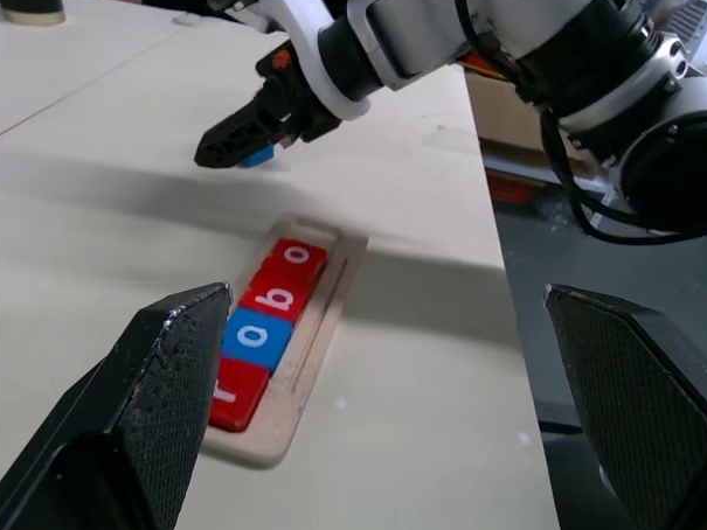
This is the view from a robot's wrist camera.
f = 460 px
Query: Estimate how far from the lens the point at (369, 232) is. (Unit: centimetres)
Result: 33.7
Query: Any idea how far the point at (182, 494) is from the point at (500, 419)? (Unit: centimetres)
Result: 19.2
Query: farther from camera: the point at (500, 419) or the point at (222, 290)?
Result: point at (500, 419)
